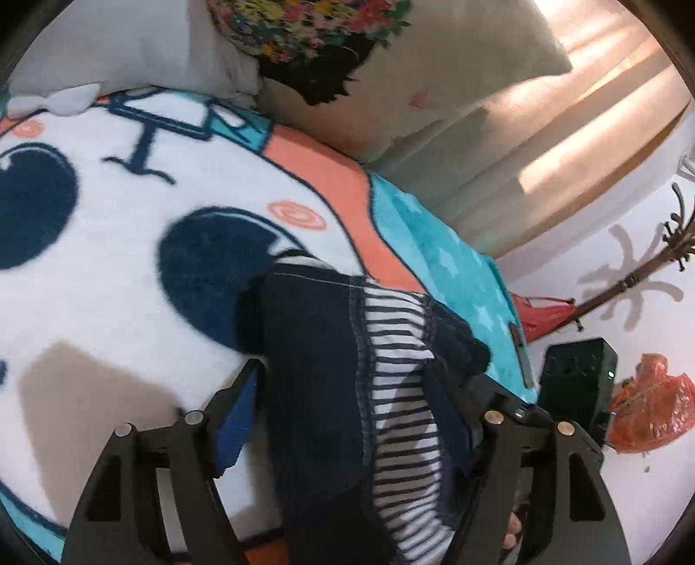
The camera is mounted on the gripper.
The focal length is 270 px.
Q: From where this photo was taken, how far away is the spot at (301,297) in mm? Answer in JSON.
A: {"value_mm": 124}
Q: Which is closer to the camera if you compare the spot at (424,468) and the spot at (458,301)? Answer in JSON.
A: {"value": "spot at (424,468)"}
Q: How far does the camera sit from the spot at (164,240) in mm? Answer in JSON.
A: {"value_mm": 114}
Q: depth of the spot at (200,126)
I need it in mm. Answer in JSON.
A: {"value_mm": 159}
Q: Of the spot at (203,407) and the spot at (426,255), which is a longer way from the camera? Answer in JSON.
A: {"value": "spot at (426,255)"}
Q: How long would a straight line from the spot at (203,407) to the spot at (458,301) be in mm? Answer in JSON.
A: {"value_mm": 328}
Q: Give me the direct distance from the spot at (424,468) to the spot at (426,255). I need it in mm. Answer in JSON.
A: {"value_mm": 269}
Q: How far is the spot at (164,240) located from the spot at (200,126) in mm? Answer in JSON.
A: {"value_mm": 116}
